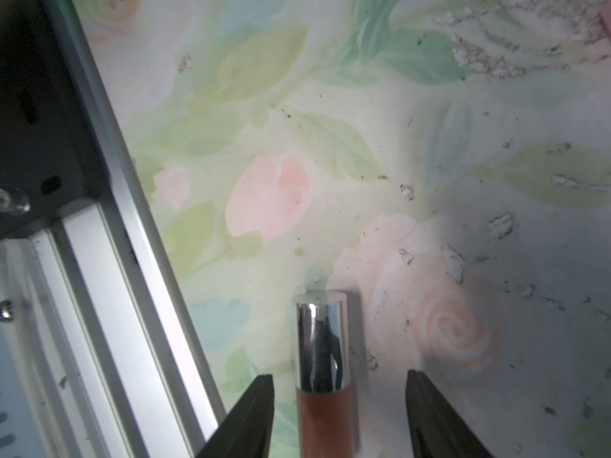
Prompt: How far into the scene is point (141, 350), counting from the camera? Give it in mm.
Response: ~130 mm

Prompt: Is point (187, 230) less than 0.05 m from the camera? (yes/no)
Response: no

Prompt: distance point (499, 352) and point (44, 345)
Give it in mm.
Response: ~211 mm

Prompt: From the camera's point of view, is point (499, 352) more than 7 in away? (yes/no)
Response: no

